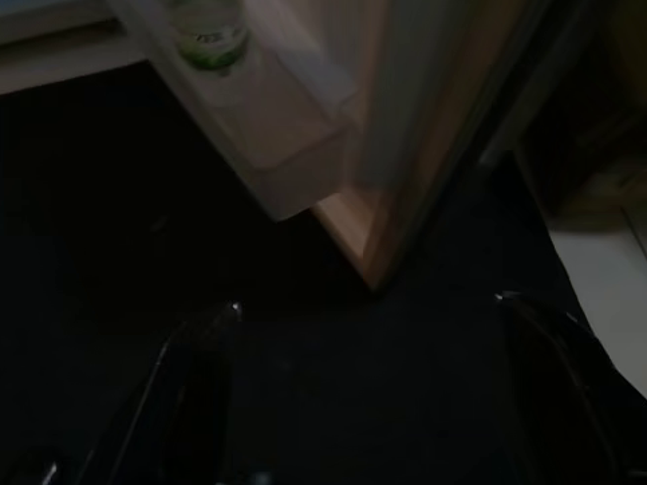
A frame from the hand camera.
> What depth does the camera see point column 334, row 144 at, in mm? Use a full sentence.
Measured from the camera, point column 334, row 144 is 283 mm away.
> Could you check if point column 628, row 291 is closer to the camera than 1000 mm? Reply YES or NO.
YES
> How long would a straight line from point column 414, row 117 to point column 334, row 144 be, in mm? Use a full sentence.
The distance separating point column 414, row 117 and point column 334, row 144 is roughly 79 mm.
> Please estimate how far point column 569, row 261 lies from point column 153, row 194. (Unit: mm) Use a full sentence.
The distance of point column 569, row 261 from point column 153, row 194 is about 388 mm.
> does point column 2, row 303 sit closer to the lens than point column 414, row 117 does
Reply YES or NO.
NO
